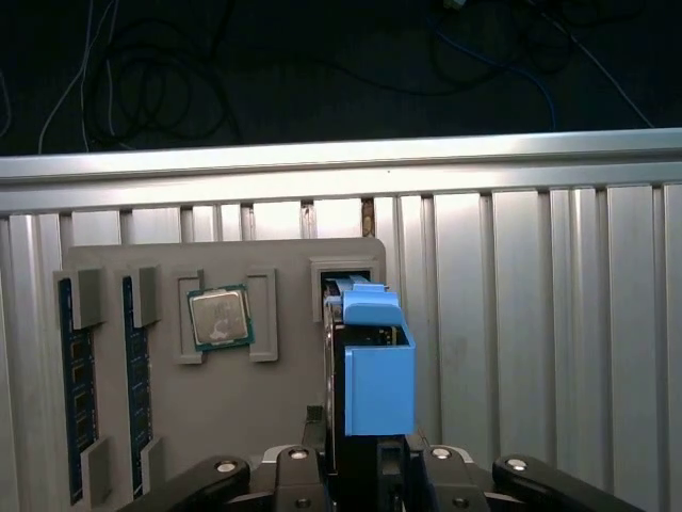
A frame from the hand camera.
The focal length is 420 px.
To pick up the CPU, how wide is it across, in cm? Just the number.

3.6

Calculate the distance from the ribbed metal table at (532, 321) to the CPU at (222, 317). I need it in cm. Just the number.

20.5

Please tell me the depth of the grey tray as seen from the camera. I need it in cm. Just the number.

27.3

